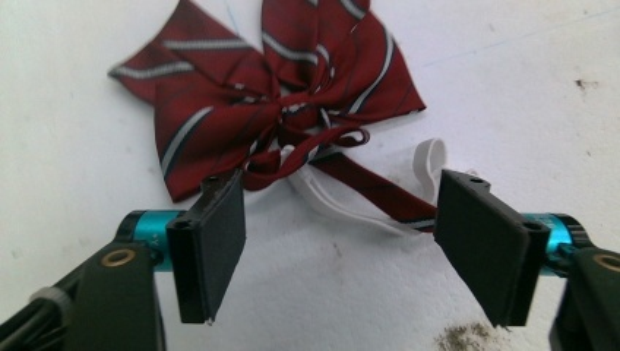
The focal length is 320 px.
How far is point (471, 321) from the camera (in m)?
0.131
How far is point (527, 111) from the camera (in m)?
0.170
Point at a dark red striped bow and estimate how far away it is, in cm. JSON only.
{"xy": [212, 84], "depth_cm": 15.7}
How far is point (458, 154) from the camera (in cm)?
15.9
